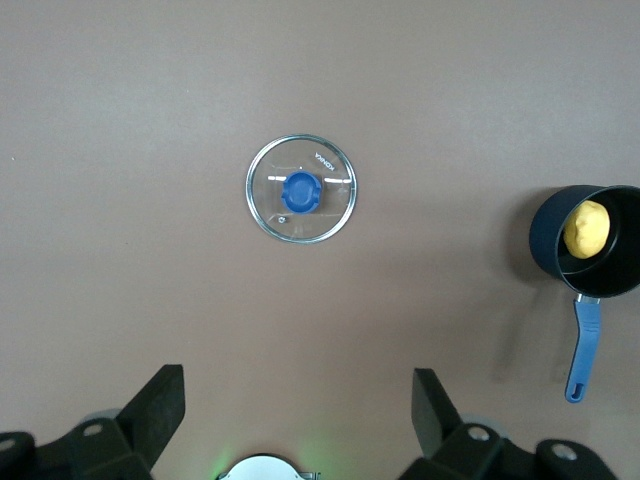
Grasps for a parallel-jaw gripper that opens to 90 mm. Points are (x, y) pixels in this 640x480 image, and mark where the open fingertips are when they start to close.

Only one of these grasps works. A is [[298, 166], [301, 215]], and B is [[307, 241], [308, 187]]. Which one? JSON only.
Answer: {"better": "A", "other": "finger_hits_object"}

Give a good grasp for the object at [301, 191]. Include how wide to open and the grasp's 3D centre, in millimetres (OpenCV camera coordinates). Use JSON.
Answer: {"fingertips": [[277, 184], [326, 197]], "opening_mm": 76, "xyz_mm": [-32, -80, 584]}

